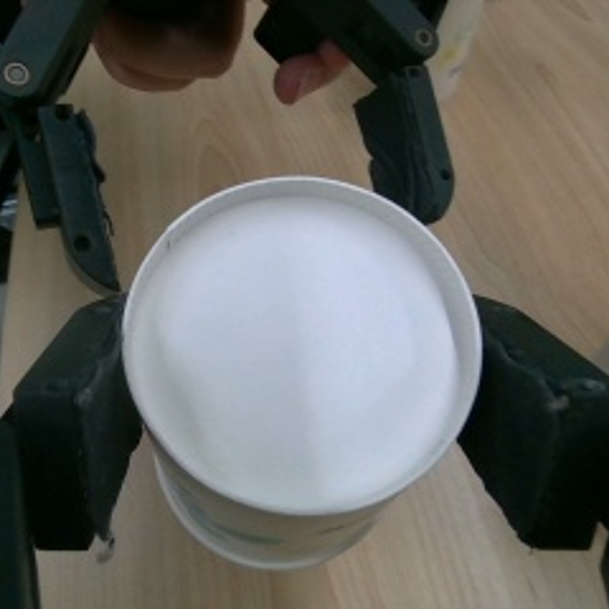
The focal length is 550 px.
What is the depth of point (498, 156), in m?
0.317
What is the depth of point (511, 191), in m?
0.301
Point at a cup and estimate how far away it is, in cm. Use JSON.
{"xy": [303, 326], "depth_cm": 8.5}
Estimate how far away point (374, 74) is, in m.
0.150
